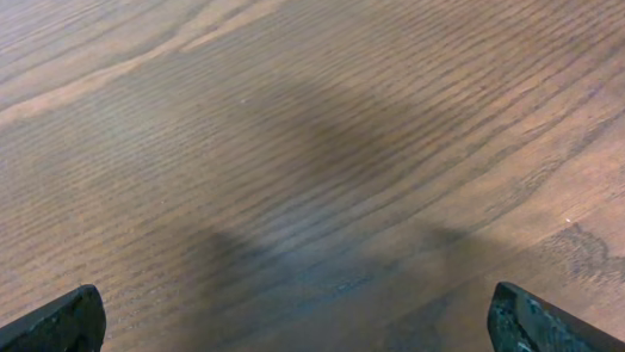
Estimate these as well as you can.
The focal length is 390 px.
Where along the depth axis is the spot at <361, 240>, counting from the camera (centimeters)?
15.4 cm
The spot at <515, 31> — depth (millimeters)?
199 mm
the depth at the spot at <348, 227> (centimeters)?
15.7 cm
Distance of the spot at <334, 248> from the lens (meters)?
0.154 m
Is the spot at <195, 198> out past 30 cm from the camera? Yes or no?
No
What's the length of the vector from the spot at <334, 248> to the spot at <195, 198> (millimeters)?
67 mm
